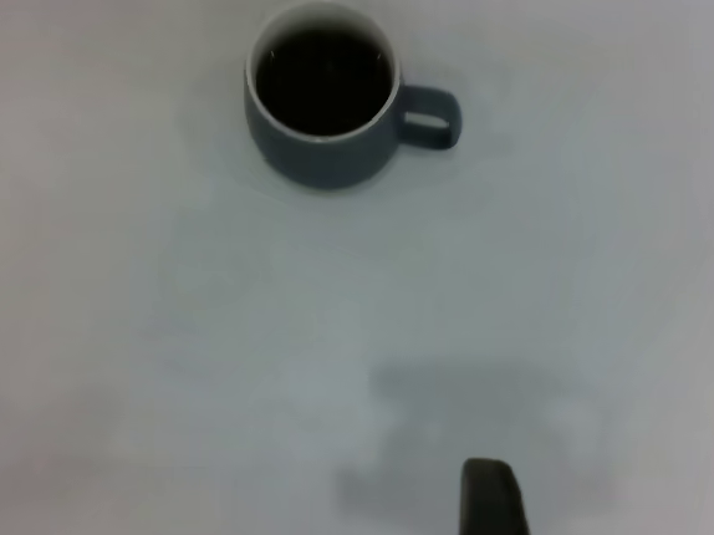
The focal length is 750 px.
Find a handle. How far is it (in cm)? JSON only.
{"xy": [419, 100], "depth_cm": 45.8}
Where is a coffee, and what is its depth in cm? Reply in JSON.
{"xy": [322, 80], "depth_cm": 43.8}
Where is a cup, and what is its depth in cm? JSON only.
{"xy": [336, 158], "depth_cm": 41.3}
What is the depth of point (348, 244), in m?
0.456
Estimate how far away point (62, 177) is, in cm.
45.2
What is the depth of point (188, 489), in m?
0.432
